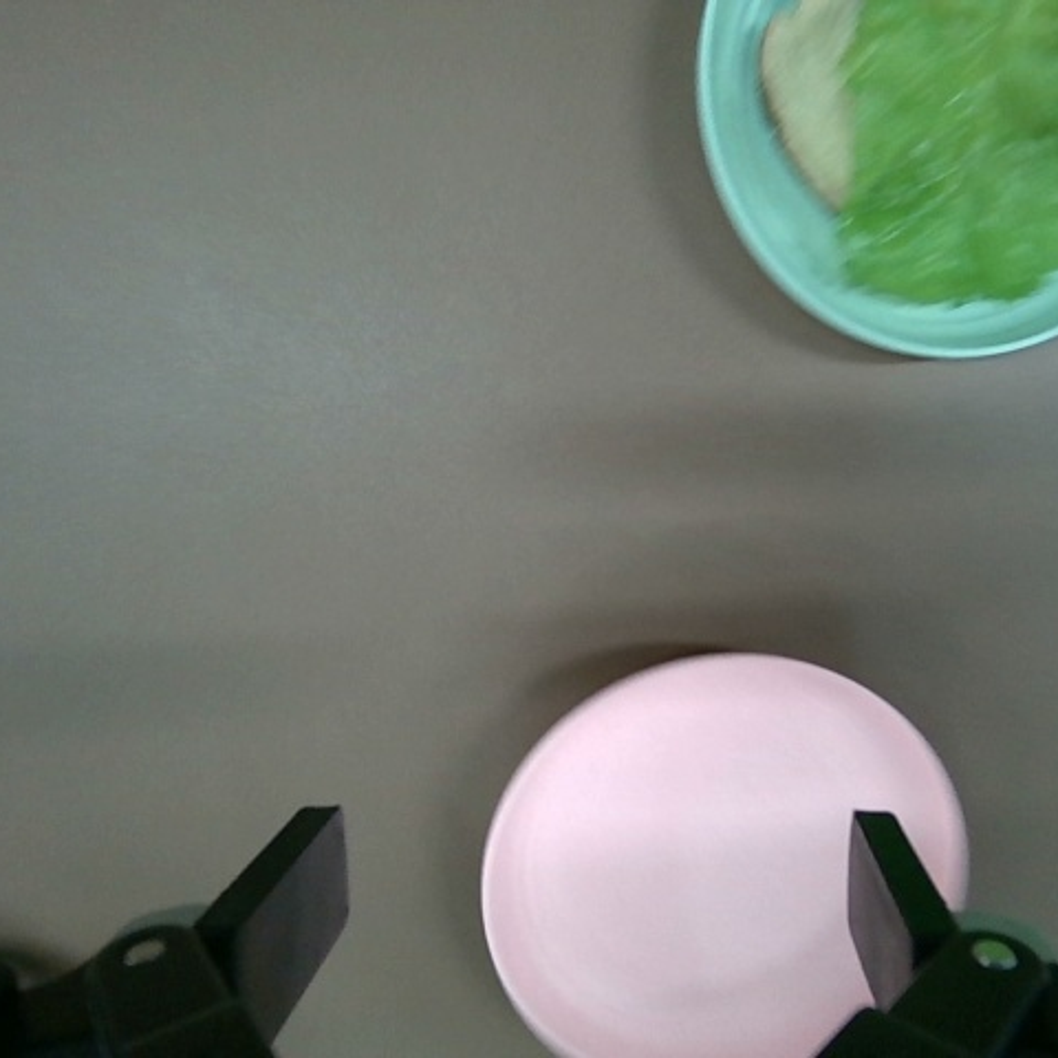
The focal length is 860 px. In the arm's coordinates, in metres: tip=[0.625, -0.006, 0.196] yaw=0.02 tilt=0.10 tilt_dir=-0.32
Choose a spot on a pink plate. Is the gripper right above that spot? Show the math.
Pink plate: pixel (666, 869)
Spot straight below the gripper: (580, 633)
Error right in the picture ≈ 0.034 m
Error up in the picture ≈ -0.106 m
Picture right, in the arm's axes = (cos(yaw), sin(yaw)) = (cos(0.02), sin(0.02)) = (1.000, 0.020)
Picture up, in the arm's axes = (-sin(yaw), cos(yaw)) = (-0.020, 1.000)
Move = error right × picture right + error up × picture up = 0.034 × (1.000, 0.020) + (-0.106) × (-0.020, 1.000) = (0.036, -0.105) m
New position = tip + move = (0.625, -0.006) + (0.036, -0.105) = (0.661, -0.111) m
Distance to move = √(0.036² + (-0.105)²) = 0.111 m
Lined up (within 0.02 m)? 0.111 ≥ 0.02, so no
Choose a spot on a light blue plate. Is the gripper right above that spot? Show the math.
Light blue plate: pixel (779, 214)
Spot straight below the gripper: (580, 633)
Error right in the picture ≈ 0.080 m
Error up in the picture ≈ 0.163 m
Picture right, in the arm's axes = (cos(yaw), sin(yaw)) = (cos(0.02), sin(0.02)) = (1.000, 0.020)
Picture up, in the arm's axes = (-sin(yaw), cos(yaw)) = (-0.020, 1.000)
Move = error right × picture right + error up × picture up = 0.080 × (1.000, 0.020) + 0.163 × (-0.020, 1.000) = (0.077, 0.165) m
New position = tip + move = (0.625, -0.006) + (0.077, 0.165) = (0.702, 0.159) m
Distance to move = √(0.077² + 0.165²) = 0.182 m
Lined up (within 0.02 m)? 0.182 ≥ 0.02, so no
